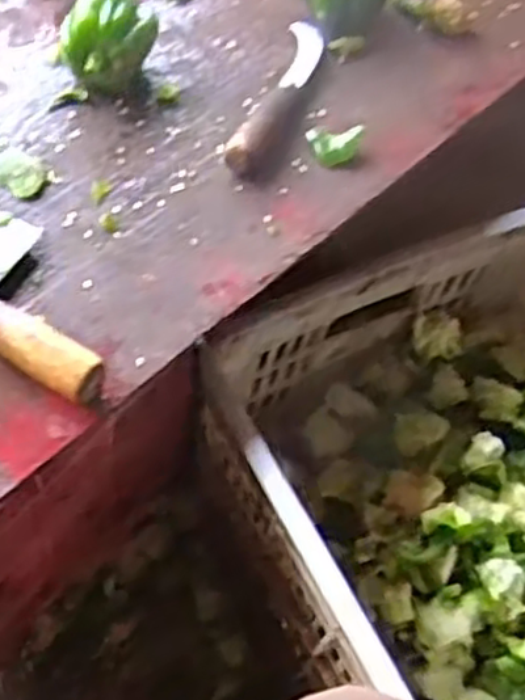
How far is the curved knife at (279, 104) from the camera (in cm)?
69.2
